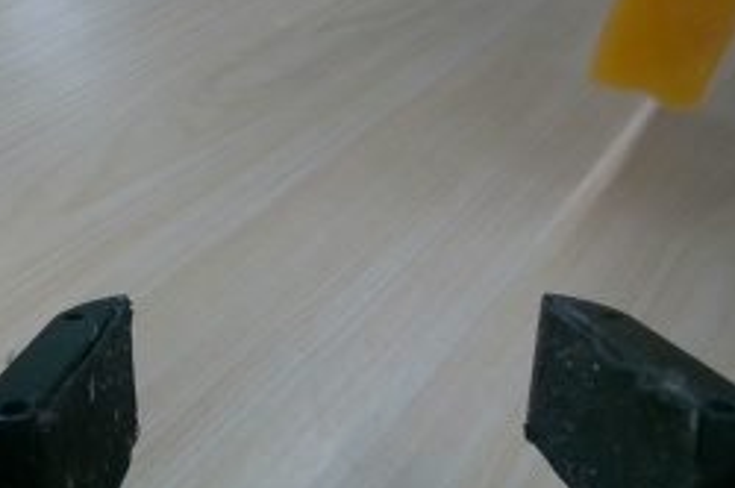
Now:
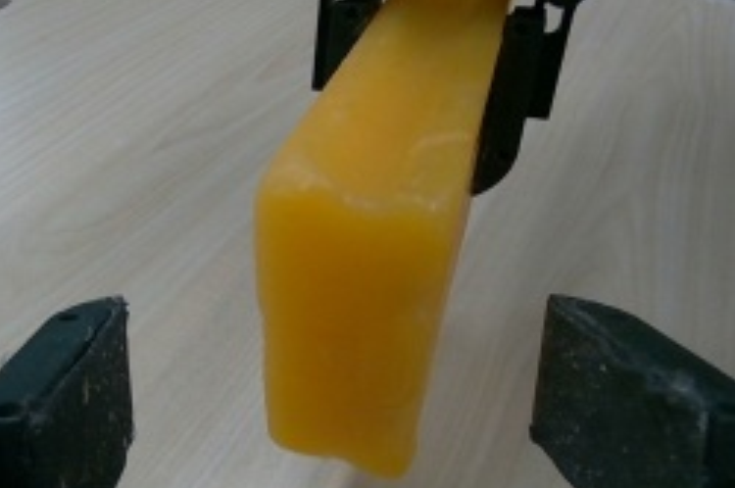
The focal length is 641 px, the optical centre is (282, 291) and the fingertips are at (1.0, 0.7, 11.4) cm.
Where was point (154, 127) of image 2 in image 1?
[314, 12]
